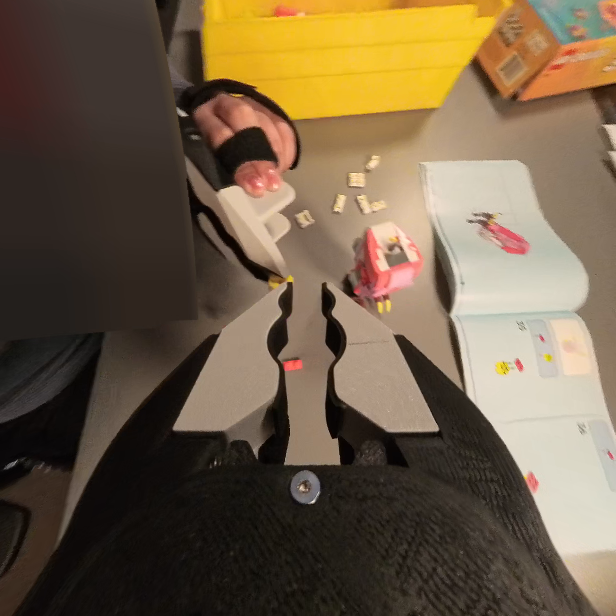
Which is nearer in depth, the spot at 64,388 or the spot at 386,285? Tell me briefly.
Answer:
The spot at 386,285 sits closer.
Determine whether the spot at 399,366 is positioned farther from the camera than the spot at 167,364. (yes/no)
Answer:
no
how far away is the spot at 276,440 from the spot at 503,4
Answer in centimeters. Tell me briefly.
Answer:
Looks like 44.6 cm.
